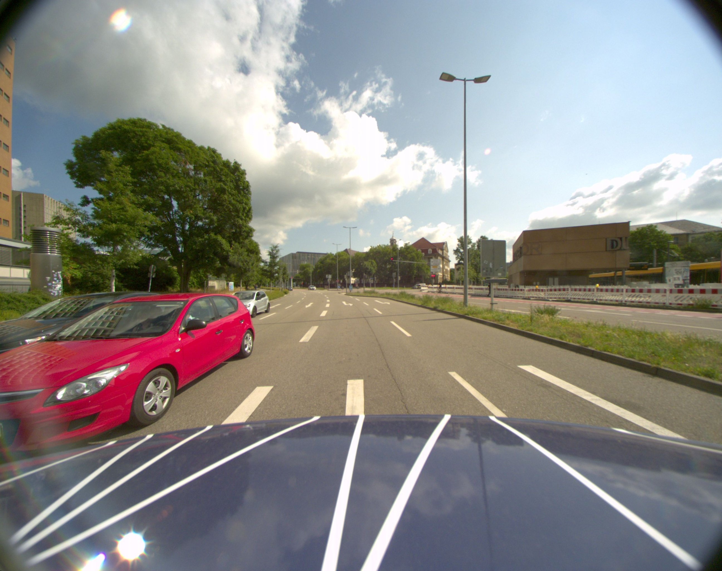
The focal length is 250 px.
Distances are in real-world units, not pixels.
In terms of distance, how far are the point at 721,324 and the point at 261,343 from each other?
1615 centimetres

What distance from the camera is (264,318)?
13.7 meters

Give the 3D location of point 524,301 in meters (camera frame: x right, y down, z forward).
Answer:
(13.81, 1.10, 21.63)

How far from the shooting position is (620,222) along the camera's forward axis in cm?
2591

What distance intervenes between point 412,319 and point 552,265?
25.9 meters

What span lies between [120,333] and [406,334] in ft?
22.5

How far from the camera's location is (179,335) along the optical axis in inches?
145

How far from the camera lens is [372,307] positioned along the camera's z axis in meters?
18.2

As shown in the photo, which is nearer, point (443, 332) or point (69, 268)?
point (443, 332)

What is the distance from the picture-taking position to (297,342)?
757 cm

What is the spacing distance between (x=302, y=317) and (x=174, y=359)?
10.3 m

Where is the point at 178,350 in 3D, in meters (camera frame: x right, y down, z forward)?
(-2.50, 0.85, 3.46)

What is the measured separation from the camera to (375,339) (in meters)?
7.72

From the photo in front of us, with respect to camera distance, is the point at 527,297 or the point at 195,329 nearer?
the point at 195,329

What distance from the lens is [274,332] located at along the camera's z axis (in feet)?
30.8

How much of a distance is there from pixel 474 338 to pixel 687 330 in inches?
291

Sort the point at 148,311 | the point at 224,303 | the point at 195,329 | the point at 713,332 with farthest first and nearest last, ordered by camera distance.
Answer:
the point at 713,332 → the point at 224,303 → the point at 195,329 → the point at 148,311

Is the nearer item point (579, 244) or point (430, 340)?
point (430, 340)

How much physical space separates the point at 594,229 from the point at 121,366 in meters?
37.0

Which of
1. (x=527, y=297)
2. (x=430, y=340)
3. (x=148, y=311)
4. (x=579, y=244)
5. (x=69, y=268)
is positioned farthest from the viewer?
(x=579, y=244)

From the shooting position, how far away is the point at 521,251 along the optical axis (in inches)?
1288

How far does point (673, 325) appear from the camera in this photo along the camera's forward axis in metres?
9.14

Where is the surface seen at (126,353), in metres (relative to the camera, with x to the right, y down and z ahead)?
(-2.85, 0.79, 3.07)
